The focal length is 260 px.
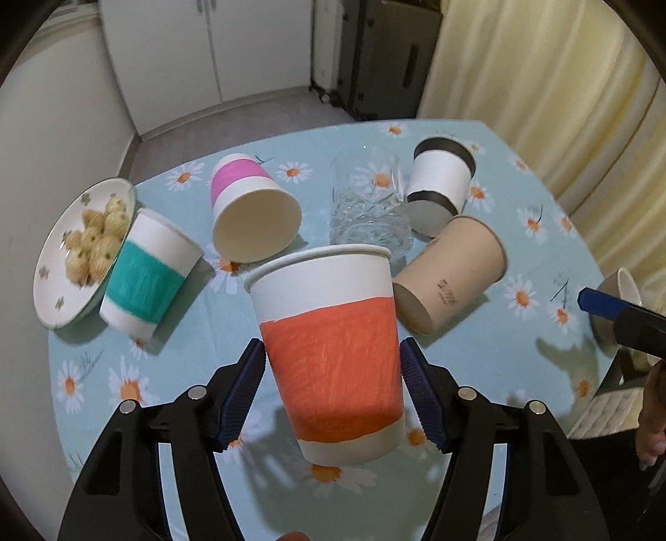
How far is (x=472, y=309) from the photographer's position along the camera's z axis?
217 mm

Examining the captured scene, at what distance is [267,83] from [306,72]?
0.228 metres

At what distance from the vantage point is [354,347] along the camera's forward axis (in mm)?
94

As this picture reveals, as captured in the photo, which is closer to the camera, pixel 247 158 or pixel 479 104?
pixel 247 158

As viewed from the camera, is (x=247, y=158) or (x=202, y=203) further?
(x=202, y=203)

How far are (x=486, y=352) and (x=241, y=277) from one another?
0.232 metres

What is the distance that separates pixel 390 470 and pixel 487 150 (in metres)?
0.470

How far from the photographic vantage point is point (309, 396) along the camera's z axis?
0.307 feet

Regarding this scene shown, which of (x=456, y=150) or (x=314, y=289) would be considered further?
(x=456, y=150)

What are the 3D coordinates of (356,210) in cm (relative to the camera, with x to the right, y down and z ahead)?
(1.6, -5.0, 18.2)

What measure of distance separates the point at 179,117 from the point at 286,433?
1.524 m

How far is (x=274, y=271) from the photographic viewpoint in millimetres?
99

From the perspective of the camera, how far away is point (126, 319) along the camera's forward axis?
143 millimetres

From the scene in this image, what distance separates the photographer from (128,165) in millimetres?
865

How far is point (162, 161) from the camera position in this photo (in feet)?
2.978

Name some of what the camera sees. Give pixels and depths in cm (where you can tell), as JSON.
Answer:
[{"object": "daisy-print tablecloth", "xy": [520, 346], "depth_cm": 20.1}, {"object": "cut glass tumbler", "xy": [369, 208]}]

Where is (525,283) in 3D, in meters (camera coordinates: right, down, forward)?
(0.216, 0.005, 0.234)

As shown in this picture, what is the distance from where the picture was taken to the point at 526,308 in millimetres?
220
